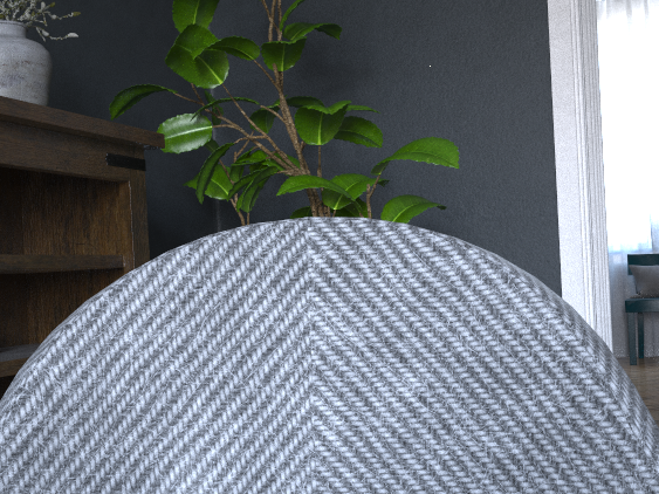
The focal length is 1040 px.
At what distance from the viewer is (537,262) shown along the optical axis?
3820 mm

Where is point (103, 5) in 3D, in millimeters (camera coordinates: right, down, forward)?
(-757, -808, 3486)

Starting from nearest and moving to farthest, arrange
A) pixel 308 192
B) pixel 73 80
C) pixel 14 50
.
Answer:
pixel 14 50
pixel 308 192
pixel 73 80

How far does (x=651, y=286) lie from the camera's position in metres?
7.70

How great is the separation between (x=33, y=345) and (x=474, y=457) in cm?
221

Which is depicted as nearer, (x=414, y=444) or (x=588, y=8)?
(x=414, y=444)

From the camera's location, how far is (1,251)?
2.79 metres

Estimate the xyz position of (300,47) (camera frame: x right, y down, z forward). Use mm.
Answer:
(-83, -560, 2942)

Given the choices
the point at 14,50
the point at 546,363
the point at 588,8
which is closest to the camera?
the point at 546,363

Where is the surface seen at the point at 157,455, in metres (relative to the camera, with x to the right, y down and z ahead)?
(-0.13, 0.16, 0.77)

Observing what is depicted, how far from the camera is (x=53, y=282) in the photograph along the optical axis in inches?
113

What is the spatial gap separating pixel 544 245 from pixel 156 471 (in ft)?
10.4

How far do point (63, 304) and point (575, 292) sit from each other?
1.84 metres

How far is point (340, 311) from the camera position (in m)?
0.81

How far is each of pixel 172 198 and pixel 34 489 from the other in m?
3.20

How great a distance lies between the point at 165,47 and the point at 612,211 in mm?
5115

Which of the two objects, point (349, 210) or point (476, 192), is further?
point (476, 192)

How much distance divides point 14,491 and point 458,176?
331cm

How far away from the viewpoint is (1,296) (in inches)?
109

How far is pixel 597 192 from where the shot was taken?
4.65 meters

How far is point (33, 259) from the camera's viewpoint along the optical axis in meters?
2.34

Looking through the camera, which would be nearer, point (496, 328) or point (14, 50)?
point (496, 328)

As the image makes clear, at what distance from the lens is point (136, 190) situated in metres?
2.75
